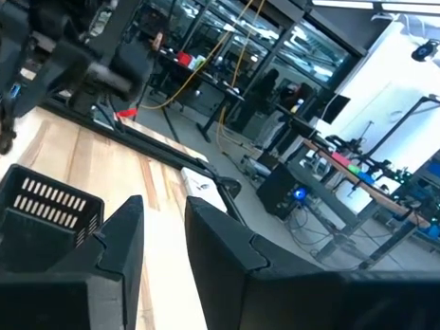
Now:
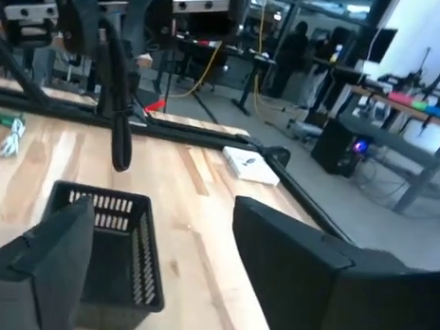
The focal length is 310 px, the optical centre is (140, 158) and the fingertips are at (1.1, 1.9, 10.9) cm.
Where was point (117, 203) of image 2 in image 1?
[70, 199]
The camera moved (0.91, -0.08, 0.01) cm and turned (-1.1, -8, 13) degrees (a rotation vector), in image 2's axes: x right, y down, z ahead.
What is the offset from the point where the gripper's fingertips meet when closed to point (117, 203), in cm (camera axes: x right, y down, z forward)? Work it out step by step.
In image 1: (70, 199)
Lens distortion: small
With the camera's turn undone = (70, 199) rotated by (1.1, 8, -13) degrees = (124, 202)
Disparity in x = 124 − 117 = 7 px, too small to triangulate
Depth ≈ 36.5 cm
Right of the camera = (x − centre x) × depth / focal length = (117 − 140) × 36.5 / 310 = -2.7 cm
Down from the camera = (y − centre y) × depth / focal length = (203 − 158) × 36.5 / 310 = 5.3 cm
From the fingertips = (right, down, depth) − fingertips = (-2.7, 5.3, 36.5) − (1.1, 1.9, 10.9) = (-3.8, 3.4, 25.6) cm
Between the fingers? no
